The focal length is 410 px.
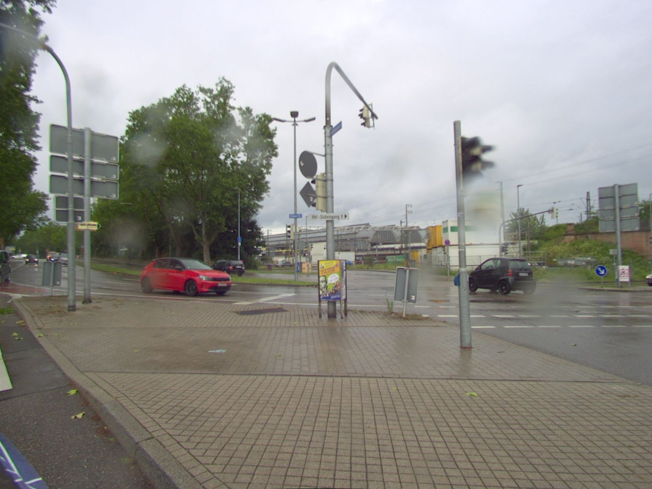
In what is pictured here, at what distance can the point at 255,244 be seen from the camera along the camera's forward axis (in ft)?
167

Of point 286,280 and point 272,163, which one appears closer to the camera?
point 286,280

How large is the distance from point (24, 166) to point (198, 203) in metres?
20.5

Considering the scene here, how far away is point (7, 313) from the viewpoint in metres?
9.13

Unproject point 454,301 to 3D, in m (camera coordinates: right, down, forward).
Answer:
(3.80, 1.64, 12.07)

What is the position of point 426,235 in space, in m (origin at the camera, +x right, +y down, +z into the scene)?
(13.46, -1.17, 54.86)

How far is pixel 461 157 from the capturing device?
250 inches

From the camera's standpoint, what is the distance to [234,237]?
49.7m

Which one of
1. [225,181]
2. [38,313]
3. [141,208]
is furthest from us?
[141,208]

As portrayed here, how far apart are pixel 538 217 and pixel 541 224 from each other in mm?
2872

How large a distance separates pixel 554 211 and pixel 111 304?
106 ft

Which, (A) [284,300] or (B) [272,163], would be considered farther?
(B) [272,163]

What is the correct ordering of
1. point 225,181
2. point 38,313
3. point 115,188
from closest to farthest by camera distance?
point 38,313 → point 115,188 → point 225,181

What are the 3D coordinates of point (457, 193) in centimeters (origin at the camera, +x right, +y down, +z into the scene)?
(201, -76, 625)

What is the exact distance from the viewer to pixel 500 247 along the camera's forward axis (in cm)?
4492

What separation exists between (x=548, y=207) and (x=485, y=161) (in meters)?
30.5

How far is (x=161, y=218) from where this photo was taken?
209ft

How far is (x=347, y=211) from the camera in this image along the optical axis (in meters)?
8.96

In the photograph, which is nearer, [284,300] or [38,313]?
[38,313]

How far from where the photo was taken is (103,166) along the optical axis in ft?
37.9

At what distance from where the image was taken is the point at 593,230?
49470 millimetres

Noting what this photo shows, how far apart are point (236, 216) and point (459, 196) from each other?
1793 inches

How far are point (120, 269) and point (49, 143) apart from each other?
2840 cm
